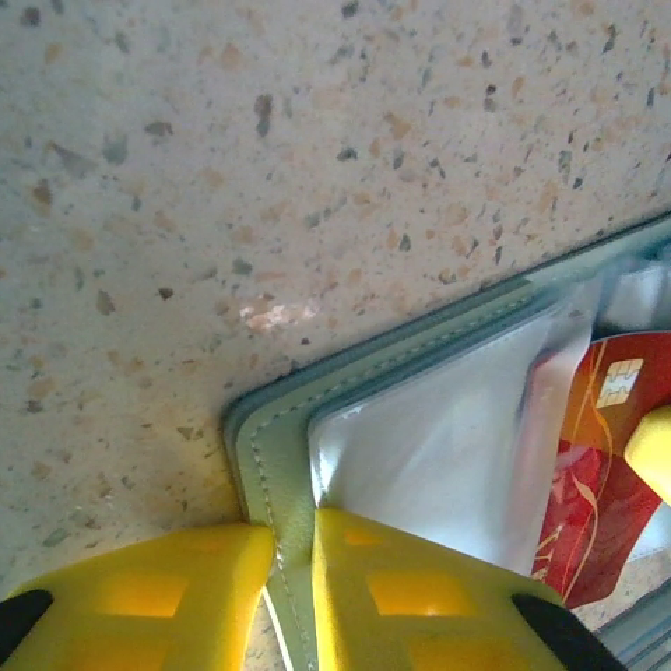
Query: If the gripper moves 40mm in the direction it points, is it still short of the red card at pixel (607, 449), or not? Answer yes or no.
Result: no
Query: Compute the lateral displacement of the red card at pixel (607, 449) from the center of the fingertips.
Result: right by 71mm
